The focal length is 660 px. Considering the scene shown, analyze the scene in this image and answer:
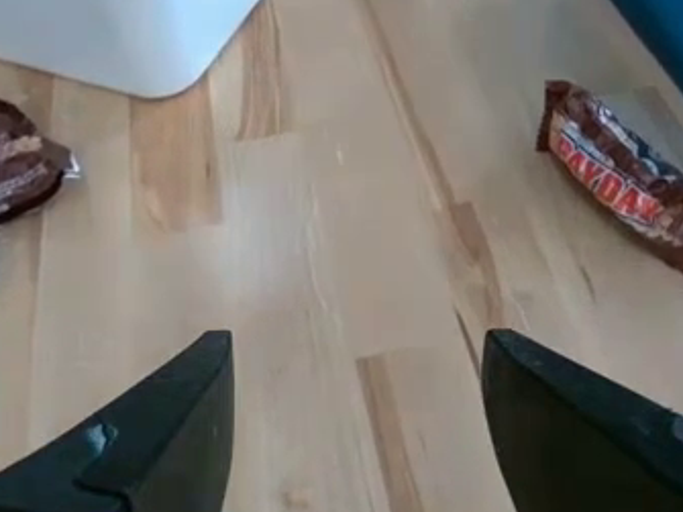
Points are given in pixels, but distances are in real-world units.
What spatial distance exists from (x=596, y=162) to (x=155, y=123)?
0.21 metres

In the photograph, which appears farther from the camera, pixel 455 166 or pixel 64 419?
pixel 455 166

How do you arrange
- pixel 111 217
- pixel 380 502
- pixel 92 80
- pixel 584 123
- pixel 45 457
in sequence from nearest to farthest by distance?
pixel 45 457 < pixel 380 502 < pixel 584 123 < pixel 111 217 < pixel 92 80

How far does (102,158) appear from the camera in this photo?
33.2cm

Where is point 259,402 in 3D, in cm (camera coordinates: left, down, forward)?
(3.1, 5.6, 25.4)

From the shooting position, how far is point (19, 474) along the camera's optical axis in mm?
61

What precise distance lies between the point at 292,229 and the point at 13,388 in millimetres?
133

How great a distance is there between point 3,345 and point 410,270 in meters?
0.17

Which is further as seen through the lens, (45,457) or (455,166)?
(455,166)

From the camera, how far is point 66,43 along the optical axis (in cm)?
33.8

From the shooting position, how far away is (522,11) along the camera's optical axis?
0.37m

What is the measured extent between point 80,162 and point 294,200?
11.5 centimetres

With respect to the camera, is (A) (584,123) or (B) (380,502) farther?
(A) (584,123)

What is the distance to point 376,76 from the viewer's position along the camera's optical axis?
352 millimetres

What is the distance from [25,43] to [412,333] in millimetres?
262

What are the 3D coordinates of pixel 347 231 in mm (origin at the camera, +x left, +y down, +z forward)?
(-2, -11, 297)

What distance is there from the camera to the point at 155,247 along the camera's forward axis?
29.9cm

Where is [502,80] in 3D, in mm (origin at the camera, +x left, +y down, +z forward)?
(-82, -89, 343)

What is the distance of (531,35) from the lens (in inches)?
14.20

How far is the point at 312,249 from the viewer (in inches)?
11.53

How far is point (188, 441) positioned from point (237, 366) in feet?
0.64

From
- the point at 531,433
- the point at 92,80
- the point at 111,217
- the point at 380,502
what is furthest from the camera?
the point at 92,80

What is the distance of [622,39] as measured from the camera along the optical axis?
13.95 inches
